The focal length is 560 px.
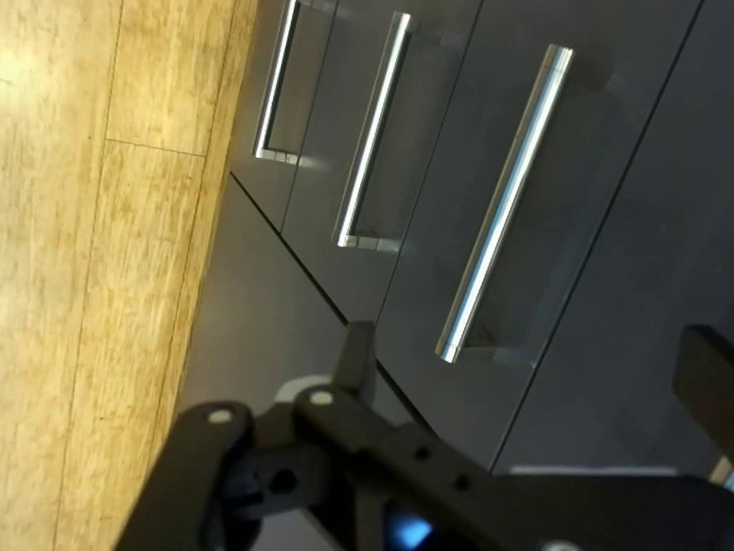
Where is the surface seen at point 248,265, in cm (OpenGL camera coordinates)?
(-14.7, 1.3, -72.1)

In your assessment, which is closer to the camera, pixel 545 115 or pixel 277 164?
pixel 545 115

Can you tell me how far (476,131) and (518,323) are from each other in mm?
130

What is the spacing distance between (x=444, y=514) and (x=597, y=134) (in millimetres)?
248

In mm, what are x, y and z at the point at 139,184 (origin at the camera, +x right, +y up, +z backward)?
(-340, 137, -883)

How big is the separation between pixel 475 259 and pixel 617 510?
0.721 feet

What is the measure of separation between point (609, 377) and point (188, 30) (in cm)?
77.6

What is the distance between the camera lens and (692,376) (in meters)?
0.143

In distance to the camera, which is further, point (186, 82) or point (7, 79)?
point (186, 82)

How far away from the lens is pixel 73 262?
892 millimetres

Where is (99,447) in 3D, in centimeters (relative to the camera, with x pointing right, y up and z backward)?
(-47.5, -30.8, -105.5)

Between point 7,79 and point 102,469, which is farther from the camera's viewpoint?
point 102,469

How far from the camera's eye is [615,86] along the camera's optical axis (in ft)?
0.880

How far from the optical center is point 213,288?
854mm

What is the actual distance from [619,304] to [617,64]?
11.9cm

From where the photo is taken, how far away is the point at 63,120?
804 mm

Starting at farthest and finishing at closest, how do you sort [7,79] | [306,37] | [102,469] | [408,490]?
[102,469] → [7,79] → [306,37] → [408,490]

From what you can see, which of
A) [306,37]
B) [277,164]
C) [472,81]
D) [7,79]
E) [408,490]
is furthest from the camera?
[7,79]

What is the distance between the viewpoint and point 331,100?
55.0 cm

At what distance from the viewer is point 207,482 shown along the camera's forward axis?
9.2cm

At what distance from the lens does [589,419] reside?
267mm

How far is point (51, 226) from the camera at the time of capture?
857mm

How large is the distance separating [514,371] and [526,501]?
24.6 centimetres
